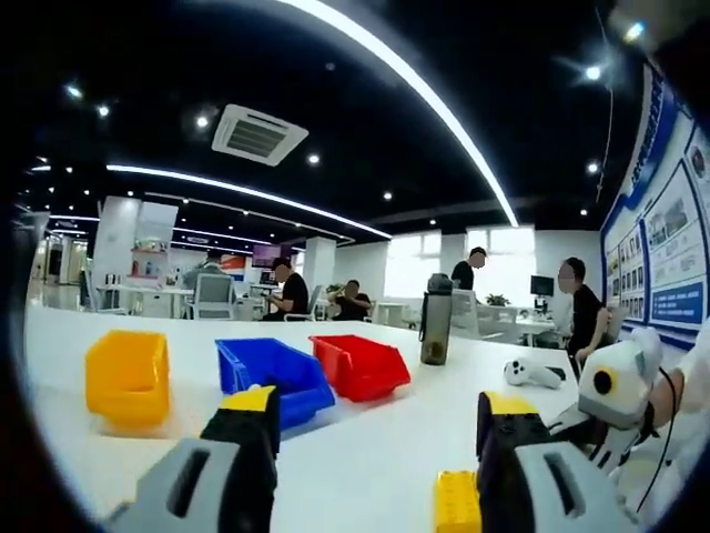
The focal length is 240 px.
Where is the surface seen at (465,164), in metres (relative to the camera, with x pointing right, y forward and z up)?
(1.353, 2.818, 1.741)

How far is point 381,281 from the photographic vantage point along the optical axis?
6.05 meters

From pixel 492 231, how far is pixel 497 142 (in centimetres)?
278.7

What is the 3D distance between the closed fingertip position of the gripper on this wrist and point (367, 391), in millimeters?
236

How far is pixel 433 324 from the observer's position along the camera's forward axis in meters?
0.59

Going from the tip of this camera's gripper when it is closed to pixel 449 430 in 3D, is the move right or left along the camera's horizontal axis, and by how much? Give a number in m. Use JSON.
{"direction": "right", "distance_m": 0.108}

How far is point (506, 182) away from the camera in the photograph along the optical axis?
9.687 ft

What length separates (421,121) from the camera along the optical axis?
6.799 ft

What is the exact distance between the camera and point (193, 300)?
2030mm

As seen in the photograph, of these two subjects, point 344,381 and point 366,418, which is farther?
point 344,381

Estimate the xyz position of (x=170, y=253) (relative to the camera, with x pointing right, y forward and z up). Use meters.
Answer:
(-4.765, 4.014, 0.796)

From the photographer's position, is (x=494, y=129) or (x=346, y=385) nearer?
(x=346, y=385)

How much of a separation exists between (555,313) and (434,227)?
3.37 meters

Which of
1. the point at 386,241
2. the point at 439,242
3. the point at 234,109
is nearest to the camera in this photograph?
the point at 234,109

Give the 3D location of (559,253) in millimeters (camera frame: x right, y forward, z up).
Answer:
(3870, 3603, 683)

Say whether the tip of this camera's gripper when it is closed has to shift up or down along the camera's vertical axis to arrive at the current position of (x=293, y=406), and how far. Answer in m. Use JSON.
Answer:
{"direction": "down", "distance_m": 0.088}

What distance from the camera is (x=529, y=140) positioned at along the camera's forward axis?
187.3cm

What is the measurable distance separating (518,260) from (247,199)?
5.70 m

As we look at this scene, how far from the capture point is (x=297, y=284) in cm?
254.2

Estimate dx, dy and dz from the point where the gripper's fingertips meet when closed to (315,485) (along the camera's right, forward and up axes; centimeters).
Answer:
(-4.6, 2.3, -12.5)

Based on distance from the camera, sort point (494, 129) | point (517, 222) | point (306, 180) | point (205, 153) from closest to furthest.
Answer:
point (494, 129) < point (205, 153) < point (306, 180) < point (517, 222)

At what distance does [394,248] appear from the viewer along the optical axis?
606.7 cm

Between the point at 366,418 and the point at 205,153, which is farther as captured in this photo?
the point at 205,153

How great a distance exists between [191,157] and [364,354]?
3.65m

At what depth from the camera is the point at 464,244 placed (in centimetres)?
496.2

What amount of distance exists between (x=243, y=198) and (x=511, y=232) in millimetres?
5666

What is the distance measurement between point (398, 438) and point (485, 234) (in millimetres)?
5277
